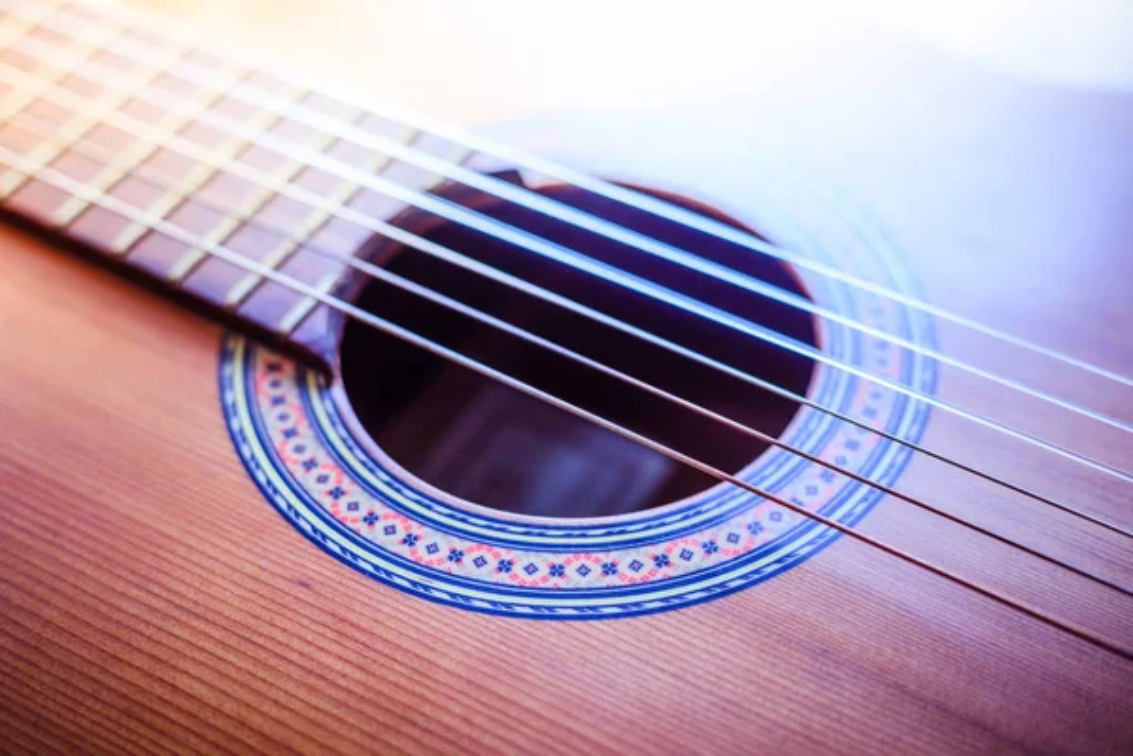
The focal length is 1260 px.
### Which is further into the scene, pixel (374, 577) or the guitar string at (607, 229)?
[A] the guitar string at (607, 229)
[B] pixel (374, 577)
A

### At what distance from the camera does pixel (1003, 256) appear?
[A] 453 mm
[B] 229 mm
B

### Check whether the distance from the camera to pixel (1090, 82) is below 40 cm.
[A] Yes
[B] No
A

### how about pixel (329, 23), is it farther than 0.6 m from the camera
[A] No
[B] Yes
A

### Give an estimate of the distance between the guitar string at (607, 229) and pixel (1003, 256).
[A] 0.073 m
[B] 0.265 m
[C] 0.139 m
A

